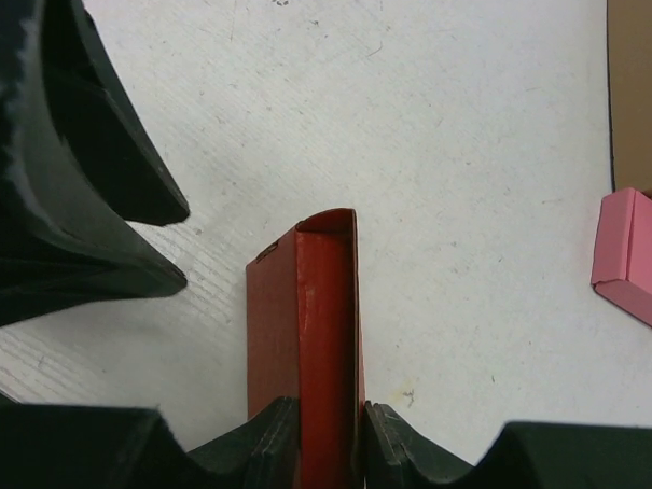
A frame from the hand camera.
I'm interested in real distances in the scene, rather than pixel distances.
- Quick check: how far is the point at [488, 102] from the point at [515, 74]? Reply in plain English.
- The vector from the point at [488, 102] to the point at [515, 74] has a length of 0.044 meters.
- how far away is the point at [577, 312] from the camera in this shot
Reply in plain English.
- Along the camera's viewing axis, the point at [577, 312] is 0.293 meters out.
- how far away is the point at [488, 102] from the camera in this shot
Reply in plain English.
- The range from the camera to the point at [488, 102] is 0.308 meters.
- Which is closer to the camera if you compare the point at [515, 74] and the point at [261, 219]? Reply in plain English.
- In the comparison between the point at [515, 74] and the point at [261, 219], the closer to the camera is the point at [261, 219].
- How much distance separates the camera from the point at [586, 183]? Reply in plain English.
- The point at [586, 183] lies at roughly 0.326 meters from the camera.
